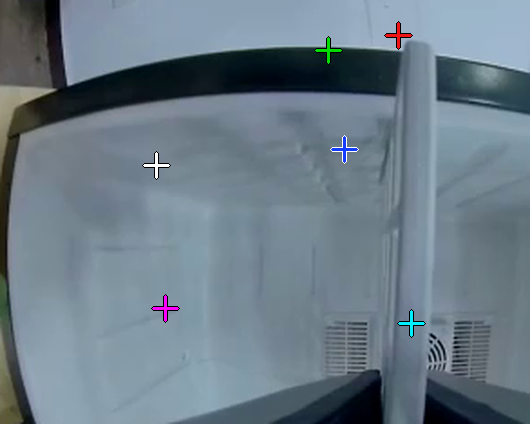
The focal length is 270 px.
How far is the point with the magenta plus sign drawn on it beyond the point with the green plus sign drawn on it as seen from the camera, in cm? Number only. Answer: 17.3
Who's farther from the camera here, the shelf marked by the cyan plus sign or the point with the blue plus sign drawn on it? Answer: point with the blue plus sign drawn on it
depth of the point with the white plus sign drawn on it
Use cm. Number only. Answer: 17.8
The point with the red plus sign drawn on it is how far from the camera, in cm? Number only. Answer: 43.6
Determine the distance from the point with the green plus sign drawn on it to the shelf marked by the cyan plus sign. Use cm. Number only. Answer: 9.9
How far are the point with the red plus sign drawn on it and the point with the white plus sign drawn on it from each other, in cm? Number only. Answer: 50.5
